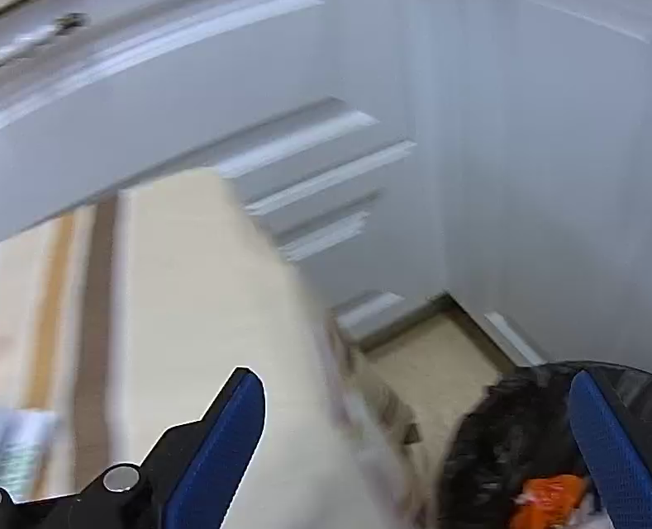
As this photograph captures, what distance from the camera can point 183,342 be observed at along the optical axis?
9.47 inches

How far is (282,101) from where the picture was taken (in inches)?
21.71

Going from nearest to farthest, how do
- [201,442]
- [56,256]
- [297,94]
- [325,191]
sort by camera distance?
[201,442] → [56,256] → [297,94] → [325,191]

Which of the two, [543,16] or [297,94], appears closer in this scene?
[543,16]

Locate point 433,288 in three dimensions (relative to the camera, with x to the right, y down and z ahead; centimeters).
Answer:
(18.1, 4.1, 85.2)

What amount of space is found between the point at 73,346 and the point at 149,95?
0.315 m

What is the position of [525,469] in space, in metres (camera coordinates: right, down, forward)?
(0.184, 0.201, 0.435)

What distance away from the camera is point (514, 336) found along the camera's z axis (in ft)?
2.331

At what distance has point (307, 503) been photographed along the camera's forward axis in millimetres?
171

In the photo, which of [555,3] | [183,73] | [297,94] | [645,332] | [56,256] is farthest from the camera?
[297,94]

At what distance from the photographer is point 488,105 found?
528 mm

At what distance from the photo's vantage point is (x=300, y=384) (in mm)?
217

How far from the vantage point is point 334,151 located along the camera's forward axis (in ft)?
2.028

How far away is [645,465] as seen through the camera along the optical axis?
0.230ft

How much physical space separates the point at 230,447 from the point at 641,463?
7.9cm

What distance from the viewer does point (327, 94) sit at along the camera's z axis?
57.0cm

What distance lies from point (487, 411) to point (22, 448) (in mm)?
368

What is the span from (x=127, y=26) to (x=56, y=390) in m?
0.354

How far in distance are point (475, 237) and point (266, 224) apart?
291 mm

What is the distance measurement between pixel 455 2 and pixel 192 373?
0.471 m

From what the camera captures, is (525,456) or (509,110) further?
(509,110)

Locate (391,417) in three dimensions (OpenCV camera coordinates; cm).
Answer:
(7.1, 17.6, 56.7)

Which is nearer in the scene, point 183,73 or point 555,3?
point 555,3
